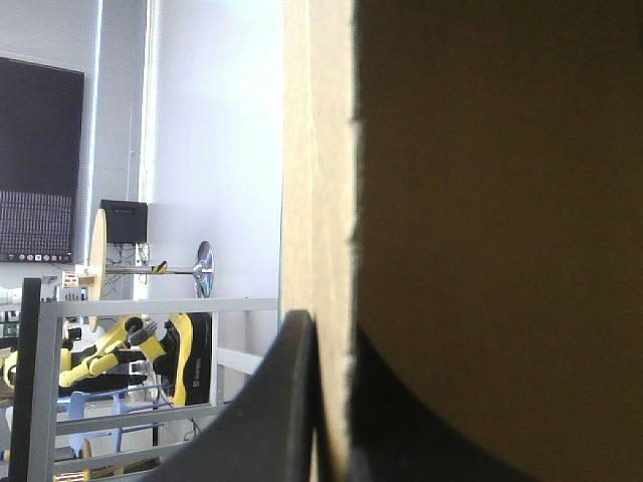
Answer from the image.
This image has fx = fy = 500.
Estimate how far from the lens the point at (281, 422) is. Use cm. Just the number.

7.2

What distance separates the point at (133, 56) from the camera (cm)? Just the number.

407.4

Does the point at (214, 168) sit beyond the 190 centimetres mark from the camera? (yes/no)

Yes

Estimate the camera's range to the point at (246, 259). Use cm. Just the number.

242.3

